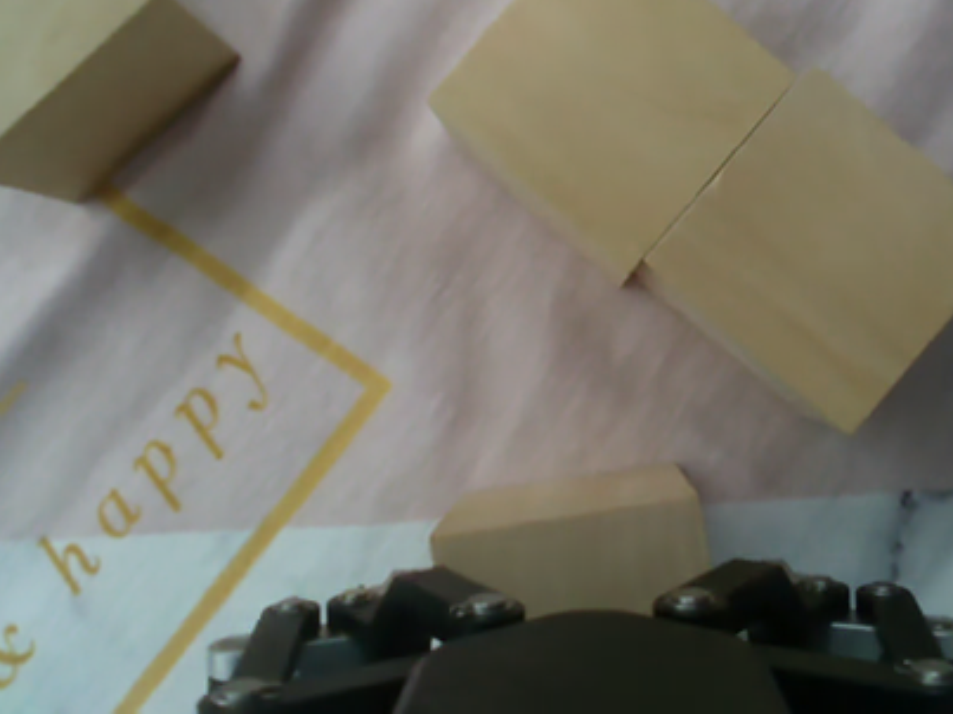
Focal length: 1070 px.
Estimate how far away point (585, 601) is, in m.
0.23
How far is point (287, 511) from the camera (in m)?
0.29
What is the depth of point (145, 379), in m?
0.29
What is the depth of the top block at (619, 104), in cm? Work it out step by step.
Physical span: about 6.0 cm
Edge pixels: (508, 8), (709, 181)
Apparent span = sqrt((709 - 508)^2 + (181 - 8)^2) = 265 px
Depth = focal length * physical span / apparent span = 1070 * 6.0 / 265 = 24.2 cm
